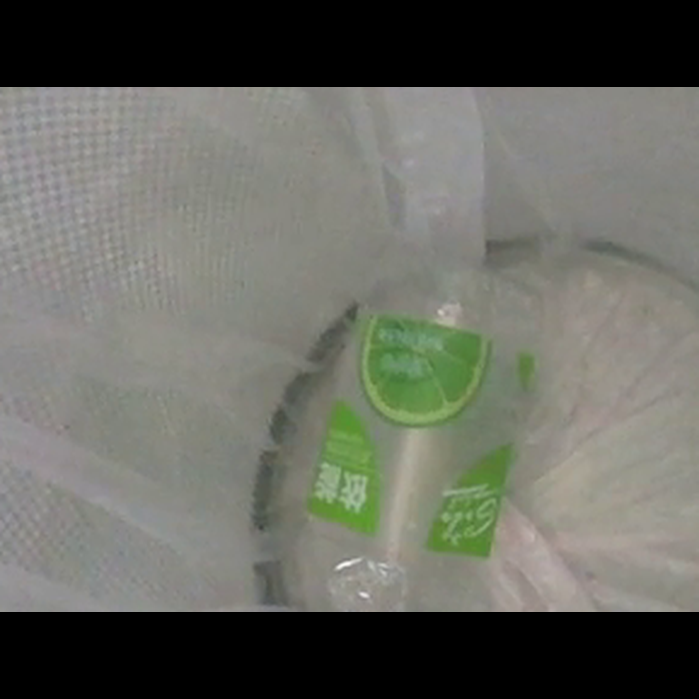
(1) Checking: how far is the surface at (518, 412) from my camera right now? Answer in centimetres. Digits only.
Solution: 33.7
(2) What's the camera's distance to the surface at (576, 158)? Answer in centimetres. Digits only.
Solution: 25.9
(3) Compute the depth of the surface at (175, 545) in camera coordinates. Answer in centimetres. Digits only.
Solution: 28.5
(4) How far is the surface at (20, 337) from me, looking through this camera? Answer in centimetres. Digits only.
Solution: 20.6
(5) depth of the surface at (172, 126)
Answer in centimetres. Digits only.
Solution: 20.1
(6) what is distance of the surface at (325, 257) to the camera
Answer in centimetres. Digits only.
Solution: 31.3
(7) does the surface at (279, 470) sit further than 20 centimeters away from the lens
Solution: Yes.
